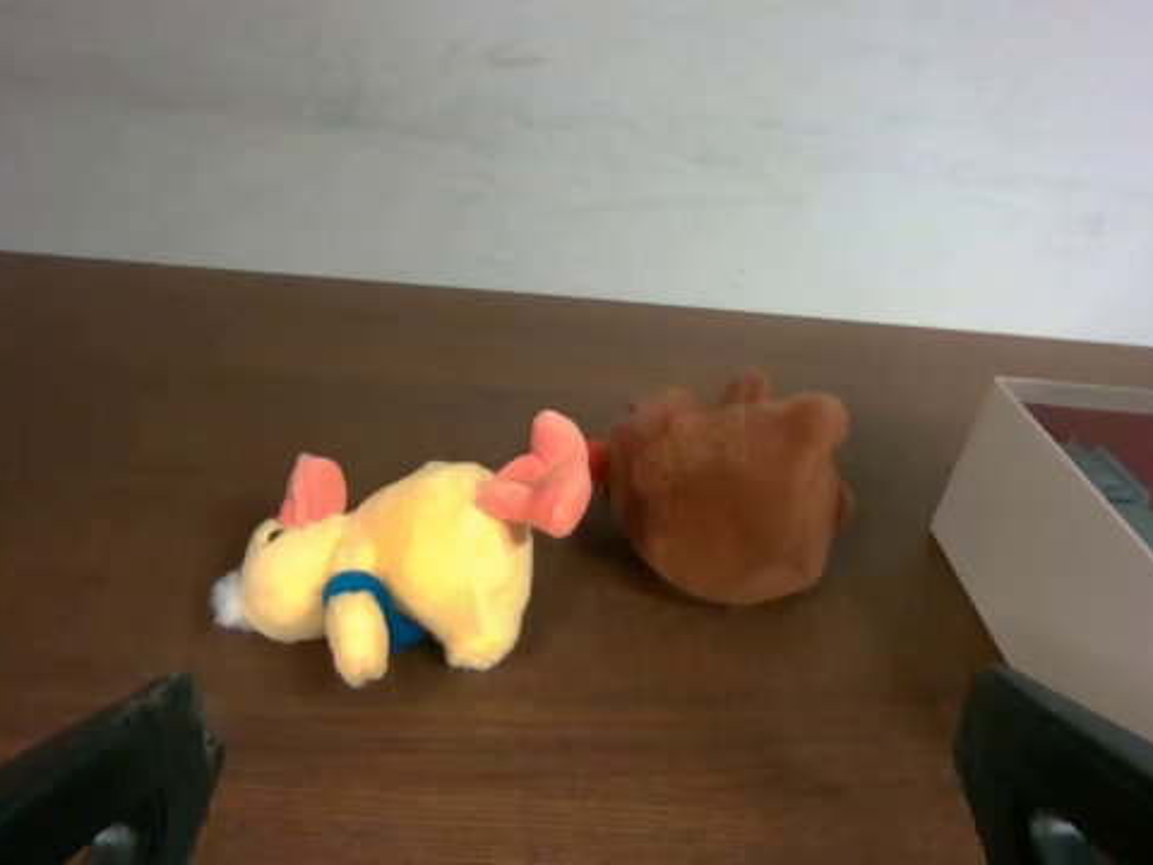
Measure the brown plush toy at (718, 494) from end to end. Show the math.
True span ≈ 9.6 cm
Edge pixels: (618, 518), (834, 468)
Span in the image = √((834 − 618)² + (518 − 468)²) = 222 px
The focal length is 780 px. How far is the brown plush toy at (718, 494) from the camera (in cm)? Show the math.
Depth = focal length × true span / span in the image = 780 × 9.6 / 222 = 33.7 cm
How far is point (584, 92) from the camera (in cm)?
55.6
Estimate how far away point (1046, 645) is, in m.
0.31
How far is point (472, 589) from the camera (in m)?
0.29
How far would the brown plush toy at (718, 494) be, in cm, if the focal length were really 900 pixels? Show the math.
Depth = focal length × true span / span in the image = 900 × 9.6 / 222 = 38.9 cm
